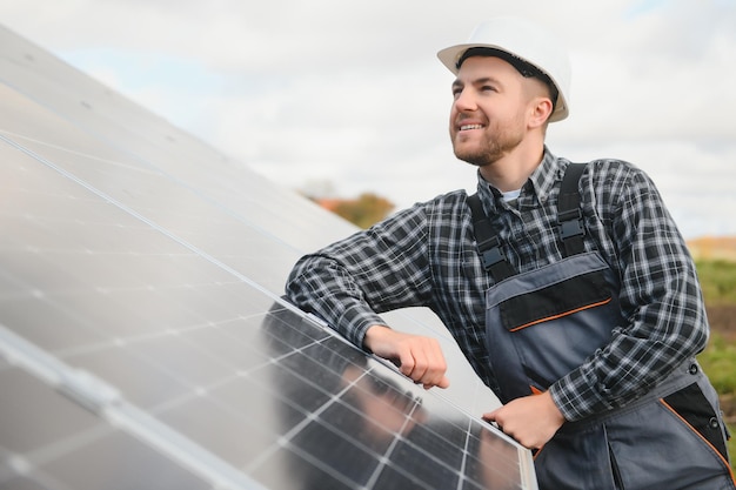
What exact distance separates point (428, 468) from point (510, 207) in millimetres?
1394

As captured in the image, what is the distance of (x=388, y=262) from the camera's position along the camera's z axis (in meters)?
3.05

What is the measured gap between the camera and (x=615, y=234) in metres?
2.71

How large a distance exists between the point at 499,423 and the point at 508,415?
0.05 m

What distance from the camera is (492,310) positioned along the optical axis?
2713 millimetres

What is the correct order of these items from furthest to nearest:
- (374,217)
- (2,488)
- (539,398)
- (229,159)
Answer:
(374,217) > (229,159) > (539,398) > (2,488)

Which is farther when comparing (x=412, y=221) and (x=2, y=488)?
(x=412, y=221)

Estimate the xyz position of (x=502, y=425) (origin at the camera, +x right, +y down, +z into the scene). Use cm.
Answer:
(46, 62, 249)

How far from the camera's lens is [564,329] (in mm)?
2654

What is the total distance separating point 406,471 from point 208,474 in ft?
1.96

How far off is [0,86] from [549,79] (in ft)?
10.5

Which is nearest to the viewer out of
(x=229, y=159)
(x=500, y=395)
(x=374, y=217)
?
(x=500, y=395)

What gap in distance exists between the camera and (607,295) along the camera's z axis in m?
2.64

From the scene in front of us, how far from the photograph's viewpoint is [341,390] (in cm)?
196

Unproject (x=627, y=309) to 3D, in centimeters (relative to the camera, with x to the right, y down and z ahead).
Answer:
(94, 24, 264)

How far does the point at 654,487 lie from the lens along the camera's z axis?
2533mm

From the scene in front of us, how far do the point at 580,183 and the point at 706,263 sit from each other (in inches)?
798

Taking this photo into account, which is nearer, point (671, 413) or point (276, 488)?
point (276, 488)

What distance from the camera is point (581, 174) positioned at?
9.27ft

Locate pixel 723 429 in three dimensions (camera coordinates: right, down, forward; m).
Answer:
(1.29, 0.67, 2.63)

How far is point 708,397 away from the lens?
2613 mm

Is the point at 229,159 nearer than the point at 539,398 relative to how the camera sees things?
No

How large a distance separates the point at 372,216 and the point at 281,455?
36002 mm
